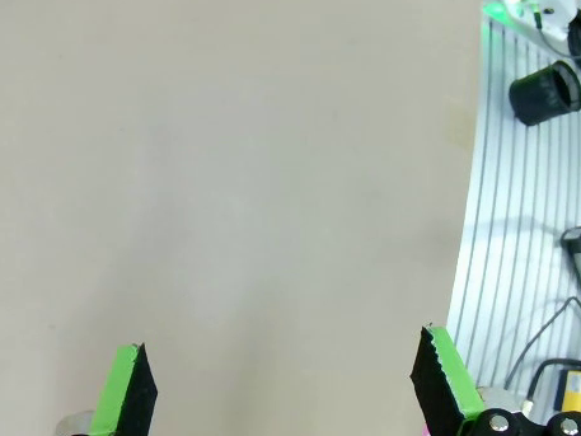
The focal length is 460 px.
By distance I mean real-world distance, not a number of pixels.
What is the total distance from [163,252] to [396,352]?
0.22 m

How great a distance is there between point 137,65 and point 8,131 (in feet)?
0.39

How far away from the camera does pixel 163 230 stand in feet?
1.13

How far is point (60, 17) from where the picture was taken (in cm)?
33.6

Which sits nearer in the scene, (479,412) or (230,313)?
(479,412)

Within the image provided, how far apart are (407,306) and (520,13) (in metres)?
0.59

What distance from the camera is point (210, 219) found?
1.178ft

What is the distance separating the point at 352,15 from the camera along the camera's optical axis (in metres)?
0.43

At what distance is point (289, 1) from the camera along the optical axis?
1.335 feet

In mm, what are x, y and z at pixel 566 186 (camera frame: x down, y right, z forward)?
(-58, 478, 700)

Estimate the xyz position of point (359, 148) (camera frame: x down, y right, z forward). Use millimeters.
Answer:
(-63, 62, 410)

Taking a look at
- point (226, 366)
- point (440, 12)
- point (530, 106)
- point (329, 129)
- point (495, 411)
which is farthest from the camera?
point (530, 106)

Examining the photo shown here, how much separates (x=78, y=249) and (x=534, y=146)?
2.242 feet

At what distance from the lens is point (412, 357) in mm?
405

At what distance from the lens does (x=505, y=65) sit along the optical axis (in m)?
0.68

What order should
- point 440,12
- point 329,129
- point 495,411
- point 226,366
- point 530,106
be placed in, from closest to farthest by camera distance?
point 495,411 < point 226,366 < point 329,129 < point 440,12 < point 530,106

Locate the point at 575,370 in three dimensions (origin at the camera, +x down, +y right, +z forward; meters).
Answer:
(0.247, 0.479, 0.638)

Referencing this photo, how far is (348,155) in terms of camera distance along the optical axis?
40.6cm

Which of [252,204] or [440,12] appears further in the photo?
[440,12]

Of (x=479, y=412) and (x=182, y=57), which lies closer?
(x=479, y=412)

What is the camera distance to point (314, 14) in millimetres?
414

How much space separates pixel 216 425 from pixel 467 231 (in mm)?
432

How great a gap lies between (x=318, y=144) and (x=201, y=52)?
0.421 ft
